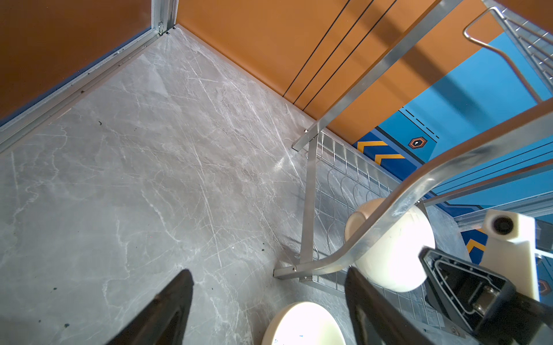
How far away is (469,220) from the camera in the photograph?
74.0 cm

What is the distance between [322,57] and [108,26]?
43.0cm

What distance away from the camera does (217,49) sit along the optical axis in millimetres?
508

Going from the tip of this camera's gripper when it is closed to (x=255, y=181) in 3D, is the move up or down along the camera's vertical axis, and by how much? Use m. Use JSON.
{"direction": "up", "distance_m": 0.030}

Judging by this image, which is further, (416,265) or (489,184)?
(489,184)

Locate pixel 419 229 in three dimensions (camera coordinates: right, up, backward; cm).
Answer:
(17.3, -6.6, -22.4)

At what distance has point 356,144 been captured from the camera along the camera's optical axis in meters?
0.639

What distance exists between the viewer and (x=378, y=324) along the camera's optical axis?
0.222 feet

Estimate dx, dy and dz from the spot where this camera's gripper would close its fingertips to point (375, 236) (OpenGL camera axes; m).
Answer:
(0.101, -0.010, -0.092)

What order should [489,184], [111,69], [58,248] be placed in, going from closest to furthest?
[58,248] < [111,69] < [489,184]

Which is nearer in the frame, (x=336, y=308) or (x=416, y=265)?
(x=416, y=265)

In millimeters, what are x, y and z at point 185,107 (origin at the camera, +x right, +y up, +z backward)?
(-158, 107, -358)

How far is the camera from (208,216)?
29.2cm

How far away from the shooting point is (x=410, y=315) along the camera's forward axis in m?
0.406

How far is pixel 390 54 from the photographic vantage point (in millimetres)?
274

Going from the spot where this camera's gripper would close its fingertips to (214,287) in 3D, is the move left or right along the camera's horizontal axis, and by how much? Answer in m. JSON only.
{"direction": "left", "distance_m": 0.074}

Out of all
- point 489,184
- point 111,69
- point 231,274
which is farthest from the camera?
point 489,184

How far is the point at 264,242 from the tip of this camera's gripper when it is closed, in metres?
0.232

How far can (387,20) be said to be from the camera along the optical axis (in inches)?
15.59

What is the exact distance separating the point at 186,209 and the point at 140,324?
0.232m

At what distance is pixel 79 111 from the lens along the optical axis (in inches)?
10.55

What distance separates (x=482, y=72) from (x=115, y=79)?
731 millimetres

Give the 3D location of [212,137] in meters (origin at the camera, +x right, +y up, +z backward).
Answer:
(-0.107, 0.056, -0.360)

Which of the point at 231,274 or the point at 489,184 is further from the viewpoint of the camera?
the point at 489,184

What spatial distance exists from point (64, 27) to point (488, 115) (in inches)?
33.95

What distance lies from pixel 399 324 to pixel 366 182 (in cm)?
53.9

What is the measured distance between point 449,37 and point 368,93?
0.554 feet
